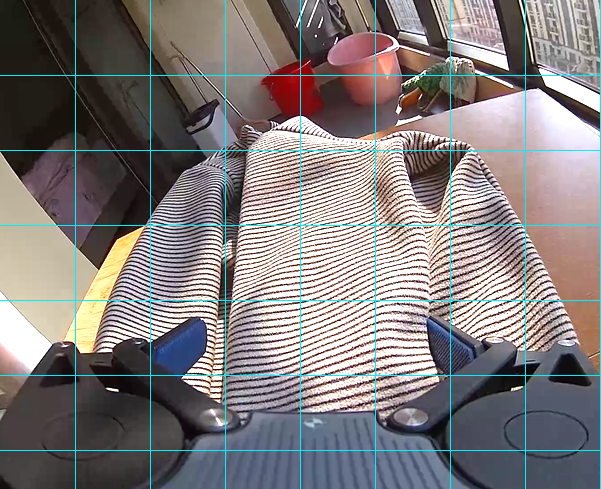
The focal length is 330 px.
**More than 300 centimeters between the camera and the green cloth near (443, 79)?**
nope

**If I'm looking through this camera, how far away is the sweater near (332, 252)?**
17.7 centimeters

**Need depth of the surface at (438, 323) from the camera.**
11.9 centimeters

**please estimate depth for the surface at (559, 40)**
63.3 centimeters

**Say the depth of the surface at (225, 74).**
204.9 centimeters

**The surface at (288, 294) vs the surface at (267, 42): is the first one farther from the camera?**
nope

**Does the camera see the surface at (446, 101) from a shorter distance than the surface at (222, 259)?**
nope

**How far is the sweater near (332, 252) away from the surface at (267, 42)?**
232.0 centimeters

